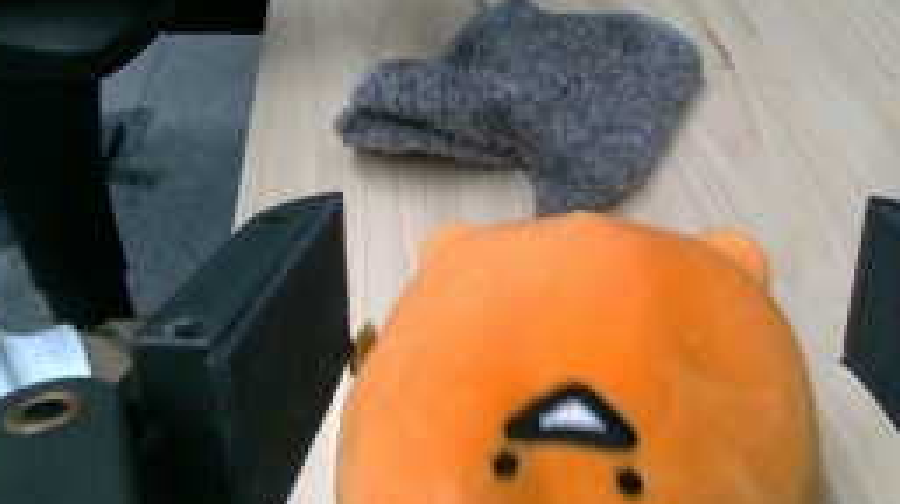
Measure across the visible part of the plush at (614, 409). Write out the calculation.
True span ≈ 12.0 cm
Opposite edges: (344, 409), (810, 409)
Span in pixels = 810 - 344 = 466 px
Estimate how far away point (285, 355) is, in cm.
7.8
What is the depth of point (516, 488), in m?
0.158
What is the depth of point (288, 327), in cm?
7.9
